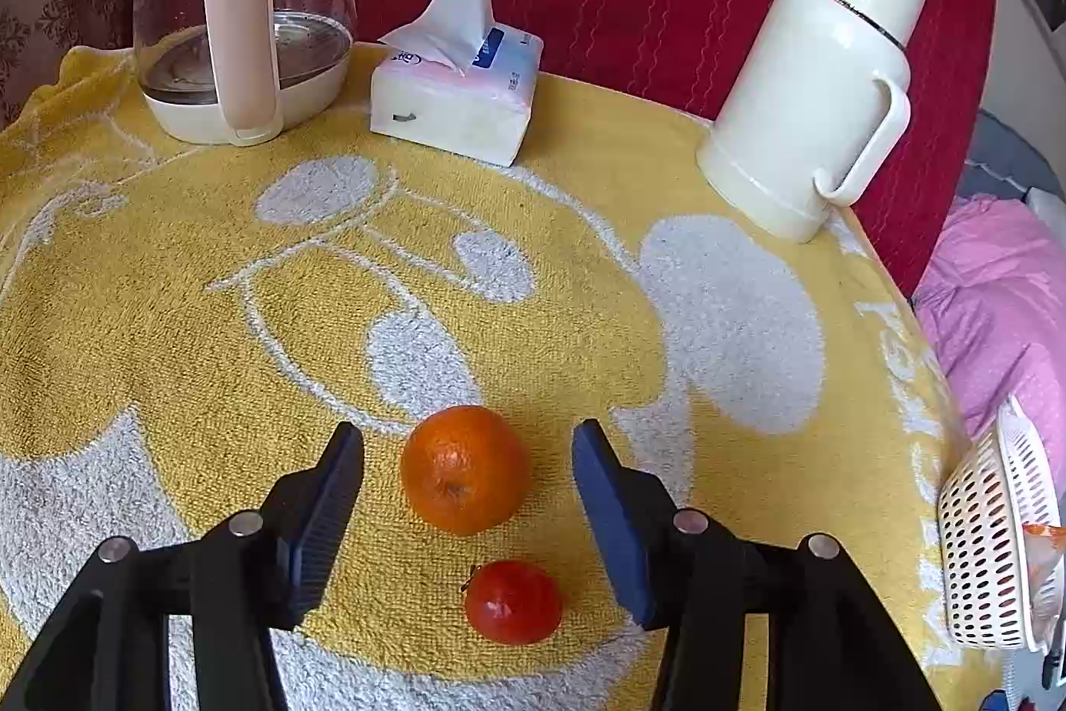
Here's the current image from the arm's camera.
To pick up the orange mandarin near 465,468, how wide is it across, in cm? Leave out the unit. 4
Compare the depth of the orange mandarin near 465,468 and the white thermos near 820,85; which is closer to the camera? orange mandarin
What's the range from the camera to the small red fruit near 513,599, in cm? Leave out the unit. 11
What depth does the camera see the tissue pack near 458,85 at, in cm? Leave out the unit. 24
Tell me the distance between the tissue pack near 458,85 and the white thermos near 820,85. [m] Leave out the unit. 0.24
